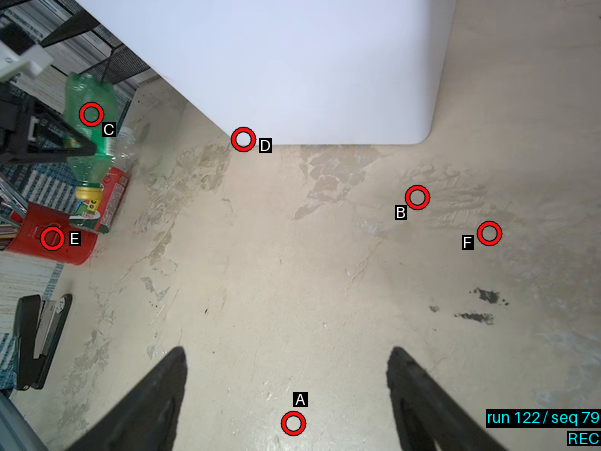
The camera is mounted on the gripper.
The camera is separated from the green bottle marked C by 0.35 m.
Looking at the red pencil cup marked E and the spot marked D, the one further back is the red pencil cup marked E.
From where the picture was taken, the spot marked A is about 0.23 m away.
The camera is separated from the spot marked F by 0.22 m.
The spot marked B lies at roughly 0.25 m from the camera.
